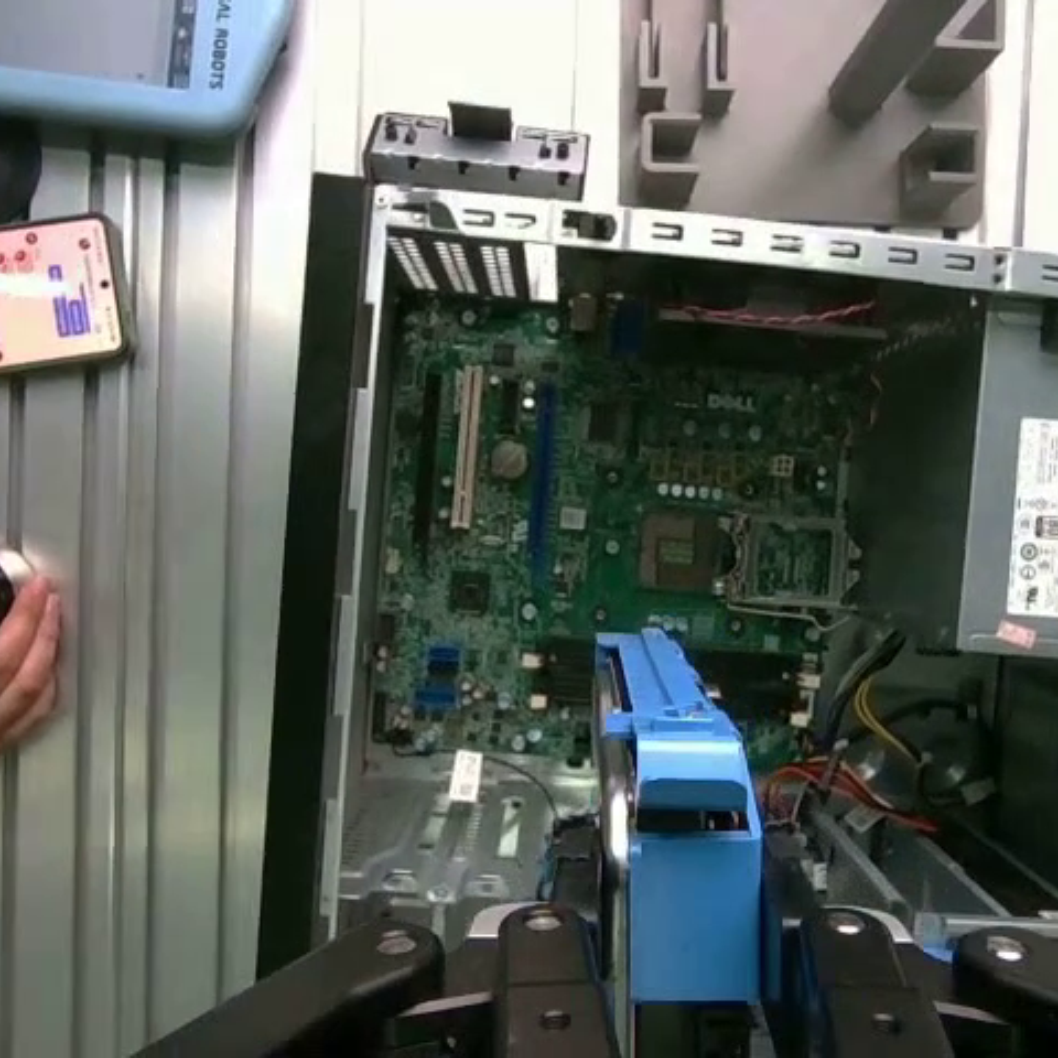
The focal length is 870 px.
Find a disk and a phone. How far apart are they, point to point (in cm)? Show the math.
Disk: at (688, 816), depth ≈ 14.0 cm
Phone: at (12, 298), depth ≈ 46.9 cm
Offset in the image plane ≈ 37.9 cm
Depth offset = 46.9 - 14.0 = 32.9 cm
Total distance = sqrt(offset in the image plane^2 + depth offset^2) = sqrt(37.9^2 + 32.9^2) = 50.2 cm
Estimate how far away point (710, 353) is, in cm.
43.5
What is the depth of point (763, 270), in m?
0.33
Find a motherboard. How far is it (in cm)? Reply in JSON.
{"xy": [629, 510], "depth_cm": 48.1}
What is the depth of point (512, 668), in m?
0.48
